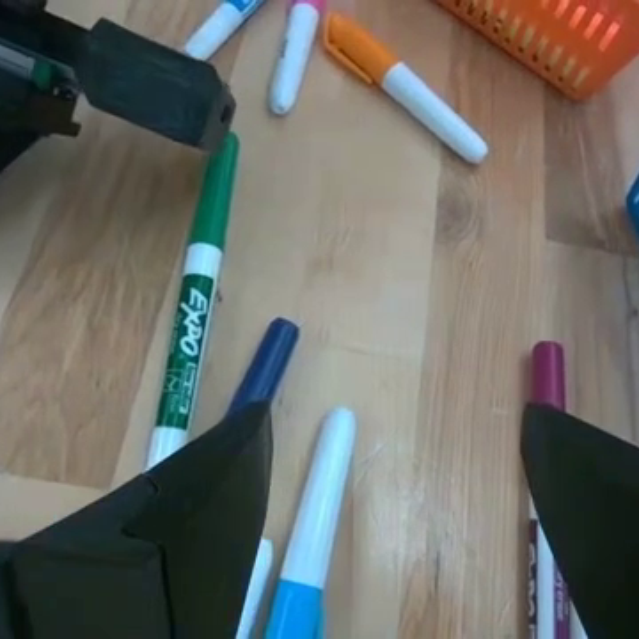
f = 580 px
Looking at this photo, which direction (right or left) should the gripper shift to avoid the dark-blue-capped marker @ (267, 361)?
=> right
Sideways direction to move the gripper toward the green marker @ (196, 311)?
=> left
